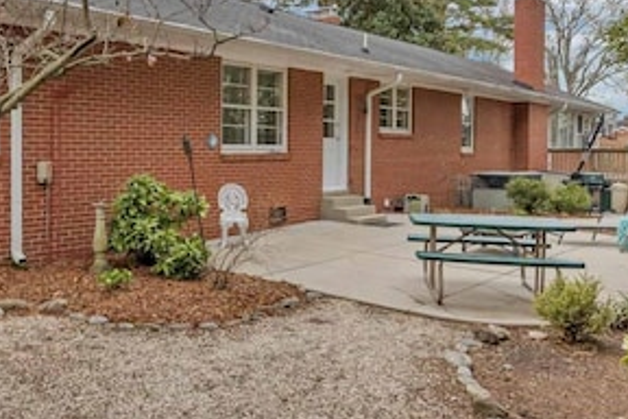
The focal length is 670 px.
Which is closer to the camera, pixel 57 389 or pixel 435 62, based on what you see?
pixel 57 389

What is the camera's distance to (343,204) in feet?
38.9

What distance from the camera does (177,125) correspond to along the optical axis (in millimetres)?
8681

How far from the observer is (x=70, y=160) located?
7295 mm

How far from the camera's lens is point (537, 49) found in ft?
65.6

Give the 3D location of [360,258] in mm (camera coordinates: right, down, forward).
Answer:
(503, 590, 8555)

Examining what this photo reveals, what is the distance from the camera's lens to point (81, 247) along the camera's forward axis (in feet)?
24.5

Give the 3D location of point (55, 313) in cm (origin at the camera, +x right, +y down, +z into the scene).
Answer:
(-217, 88, 532)

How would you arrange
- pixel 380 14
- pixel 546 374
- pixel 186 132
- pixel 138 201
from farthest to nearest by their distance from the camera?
pixel 380 14 > pixel 186 132 > pixel 138 201 > pixel 546 374

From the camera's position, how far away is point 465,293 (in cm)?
698

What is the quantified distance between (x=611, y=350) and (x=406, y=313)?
1.48 metres

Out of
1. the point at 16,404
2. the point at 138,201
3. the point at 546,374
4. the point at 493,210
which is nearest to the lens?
the point at 16,404

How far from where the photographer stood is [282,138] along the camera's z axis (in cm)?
1074

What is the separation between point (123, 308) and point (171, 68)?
13.3ft

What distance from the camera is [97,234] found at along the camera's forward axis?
654 centimetres

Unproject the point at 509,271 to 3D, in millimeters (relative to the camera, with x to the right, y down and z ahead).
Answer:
(2080, 676, 8187)

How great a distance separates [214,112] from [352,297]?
13.1ft

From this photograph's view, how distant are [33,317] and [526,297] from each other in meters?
4.55

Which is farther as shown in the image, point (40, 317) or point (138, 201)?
point (138, 201)

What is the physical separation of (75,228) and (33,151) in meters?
1.05

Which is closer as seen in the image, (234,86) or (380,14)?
(234,86)

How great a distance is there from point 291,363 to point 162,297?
1758 mm

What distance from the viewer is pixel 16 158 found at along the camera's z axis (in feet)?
21.8
